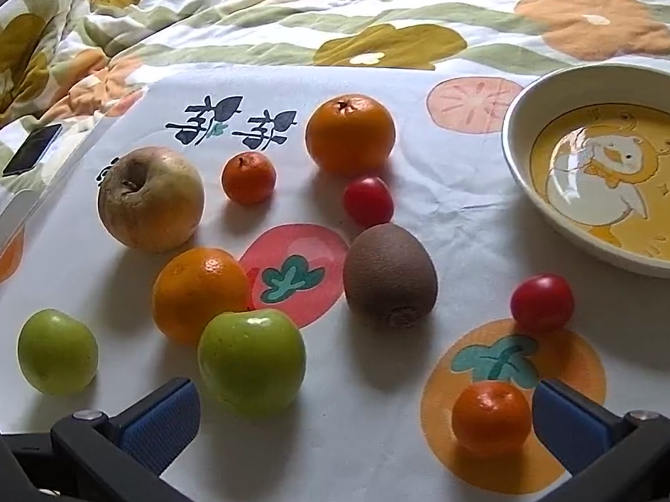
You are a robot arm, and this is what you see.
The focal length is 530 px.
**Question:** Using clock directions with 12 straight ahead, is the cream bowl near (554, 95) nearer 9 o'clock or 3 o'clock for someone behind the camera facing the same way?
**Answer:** 3 o'clock

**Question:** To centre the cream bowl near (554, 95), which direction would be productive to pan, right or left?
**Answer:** right

